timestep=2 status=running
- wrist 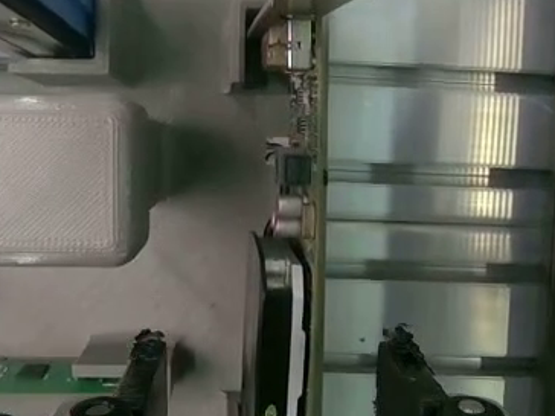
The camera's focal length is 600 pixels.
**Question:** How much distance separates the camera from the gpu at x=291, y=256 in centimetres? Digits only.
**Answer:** 16.9

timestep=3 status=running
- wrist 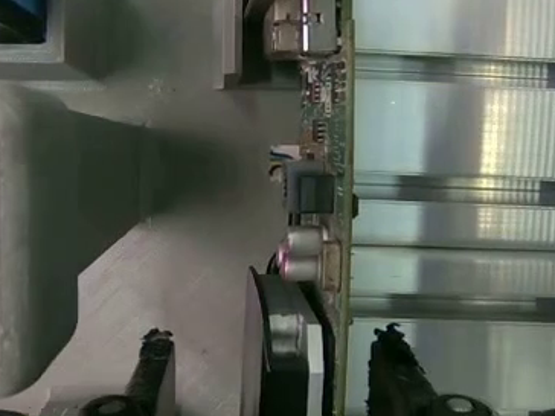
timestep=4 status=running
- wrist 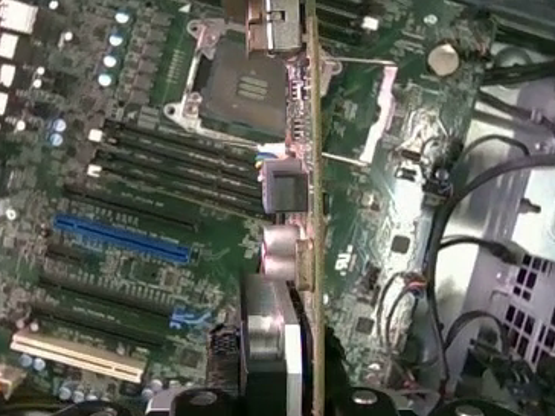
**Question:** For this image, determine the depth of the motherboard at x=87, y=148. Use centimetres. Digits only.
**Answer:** 38.1

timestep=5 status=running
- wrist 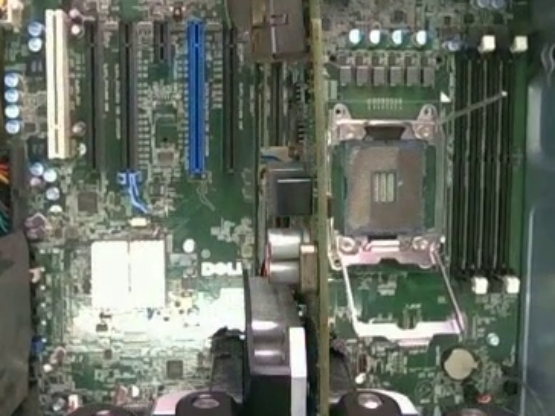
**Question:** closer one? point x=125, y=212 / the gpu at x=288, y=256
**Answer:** gpu at x=288, y=256

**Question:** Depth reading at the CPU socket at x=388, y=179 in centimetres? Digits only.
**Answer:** 37.7

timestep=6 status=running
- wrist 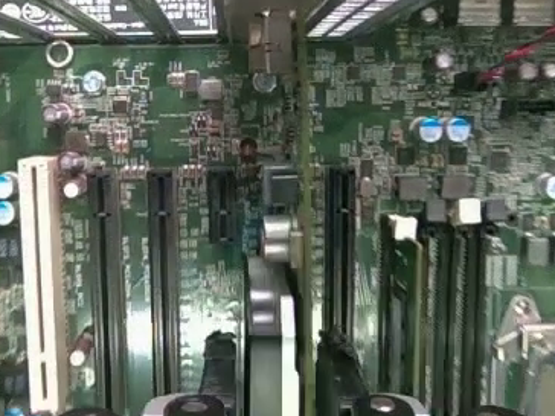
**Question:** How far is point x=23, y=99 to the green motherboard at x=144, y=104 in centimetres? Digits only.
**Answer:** 4.1

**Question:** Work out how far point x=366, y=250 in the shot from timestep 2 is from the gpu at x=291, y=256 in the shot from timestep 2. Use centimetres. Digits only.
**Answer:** 8.8

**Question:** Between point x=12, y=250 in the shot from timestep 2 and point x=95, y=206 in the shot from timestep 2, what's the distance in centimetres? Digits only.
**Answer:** 1.5

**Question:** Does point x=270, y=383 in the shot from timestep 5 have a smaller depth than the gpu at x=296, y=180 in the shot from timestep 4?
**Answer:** yes

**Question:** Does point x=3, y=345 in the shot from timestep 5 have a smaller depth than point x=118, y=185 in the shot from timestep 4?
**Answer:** yes

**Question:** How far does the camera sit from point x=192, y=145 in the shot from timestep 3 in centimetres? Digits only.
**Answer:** 19.0

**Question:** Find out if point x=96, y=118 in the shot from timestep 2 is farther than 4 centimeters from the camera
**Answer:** yes

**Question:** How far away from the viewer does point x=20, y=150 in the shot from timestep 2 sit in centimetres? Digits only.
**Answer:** 9.4

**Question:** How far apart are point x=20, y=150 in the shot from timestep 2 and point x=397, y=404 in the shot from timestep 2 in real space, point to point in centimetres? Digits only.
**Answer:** 9.1

